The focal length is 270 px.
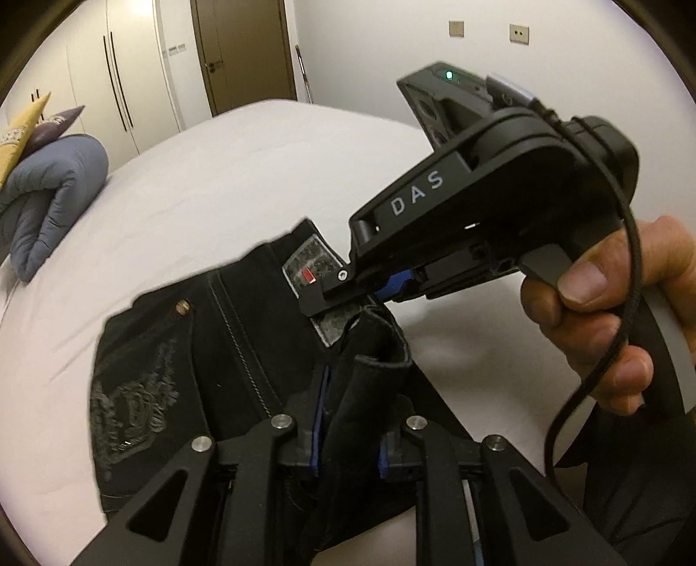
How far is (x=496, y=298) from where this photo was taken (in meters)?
0.229

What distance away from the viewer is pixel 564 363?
17.8 cm

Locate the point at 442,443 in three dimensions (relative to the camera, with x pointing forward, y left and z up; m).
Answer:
(0.077, -0.032, -0.048)

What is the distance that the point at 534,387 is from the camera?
17.1 cm

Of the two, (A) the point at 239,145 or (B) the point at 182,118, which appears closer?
(A) the point at 239,145

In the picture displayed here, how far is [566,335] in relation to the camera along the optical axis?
10.0 centimetres

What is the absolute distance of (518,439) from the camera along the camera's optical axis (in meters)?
0.148

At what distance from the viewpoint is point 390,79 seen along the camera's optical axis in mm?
1402

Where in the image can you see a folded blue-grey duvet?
(48, 196)

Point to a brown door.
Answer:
(243,48)

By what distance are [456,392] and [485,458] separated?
0.387ft

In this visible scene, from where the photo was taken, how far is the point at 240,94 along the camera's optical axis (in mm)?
2175

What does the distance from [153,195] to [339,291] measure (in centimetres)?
67.4

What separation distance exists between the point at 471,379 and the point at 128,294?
452 millimetres

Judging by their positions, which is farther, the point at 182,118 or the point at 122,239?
the point at 182,118

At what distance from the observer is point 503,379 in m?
0.180

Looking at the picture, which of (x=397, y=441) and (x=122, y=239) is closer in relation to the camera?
(x=397, y=441)

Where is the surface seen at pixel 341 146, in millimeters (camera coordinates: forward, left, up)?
(498, 11, 326)

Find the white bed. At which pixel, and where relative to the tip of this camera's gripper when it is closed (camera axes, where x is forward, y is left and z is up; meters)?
(239, 173), offset (0.352, 0.223, 0.298)

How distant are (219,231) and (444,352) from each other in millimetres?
351
